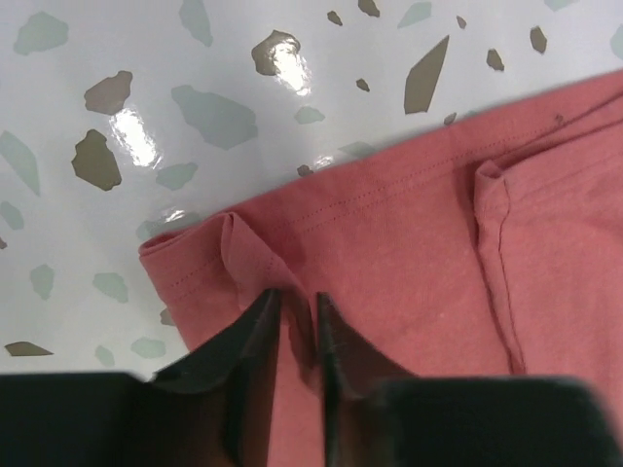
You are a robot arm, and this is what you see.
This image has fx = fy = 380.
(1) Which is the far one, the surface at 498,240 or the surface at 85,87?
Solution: surface at 498,240
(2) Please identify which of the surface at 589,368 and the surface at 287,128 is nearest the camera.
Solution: surface at 287,128
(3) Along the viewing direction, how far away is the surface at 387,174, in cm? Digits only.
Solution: 16.0
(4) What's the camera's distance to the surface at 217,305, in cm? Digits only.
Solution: 16.1
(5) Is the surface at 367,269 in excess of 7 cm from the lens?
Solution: yes
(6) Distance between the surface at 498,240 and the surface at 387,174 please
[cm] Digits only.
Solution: 6.1
